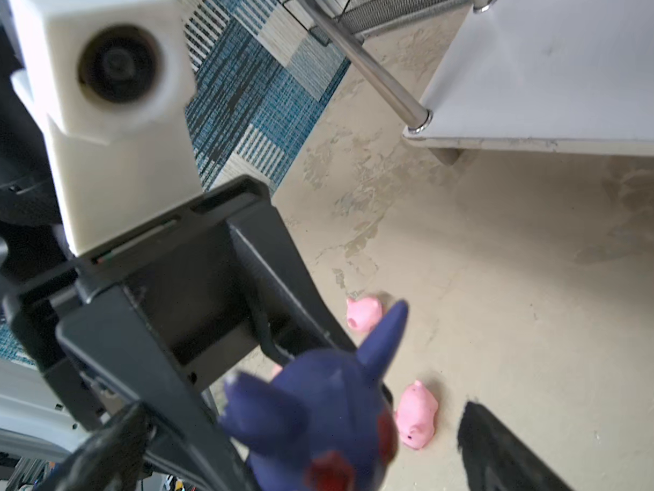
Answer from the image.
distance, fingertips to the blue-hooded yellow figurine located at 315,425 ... 20 mm.
